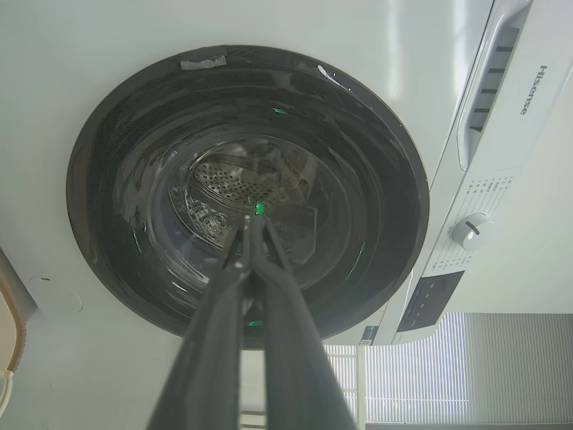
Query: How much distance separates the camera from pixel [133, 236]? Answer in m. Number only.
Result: 0.432
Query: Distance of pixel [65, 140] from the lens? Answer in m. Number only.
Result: 0.363
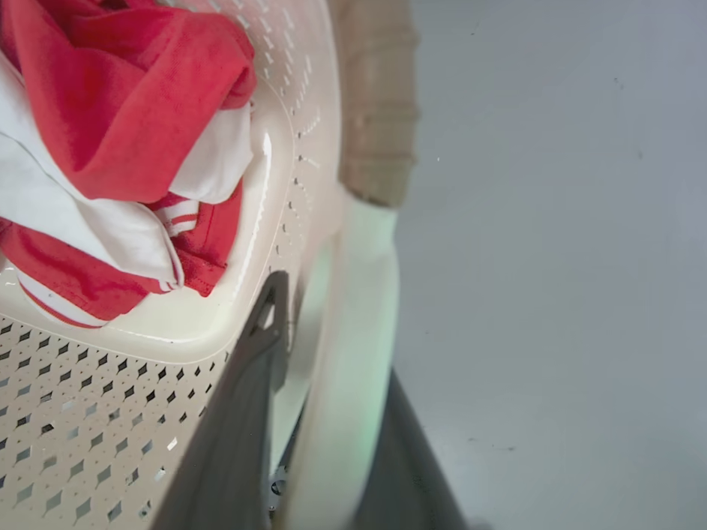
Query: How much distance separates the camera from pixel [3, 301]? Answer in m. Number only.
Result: 0.188
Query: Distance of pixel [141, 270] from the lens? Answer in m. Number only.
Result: 0.164
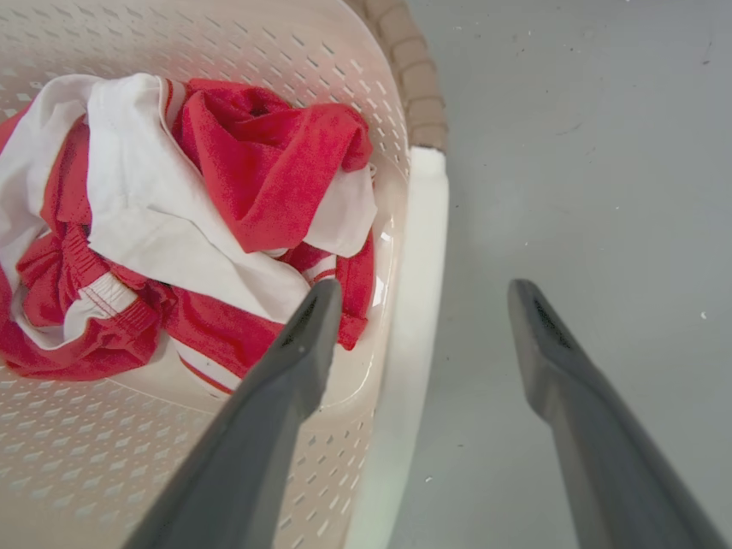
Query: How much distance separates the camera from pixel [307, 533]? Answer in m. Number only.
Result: 0.194
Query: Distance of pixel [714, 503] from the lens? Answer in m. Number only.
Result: 0.224
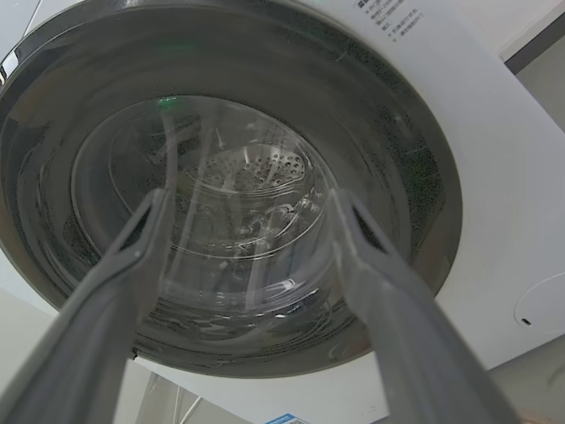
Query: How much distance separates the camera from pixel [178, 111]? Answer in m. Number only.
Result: 0.382
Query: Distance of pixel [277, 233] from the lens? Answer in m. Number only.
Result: 0.501
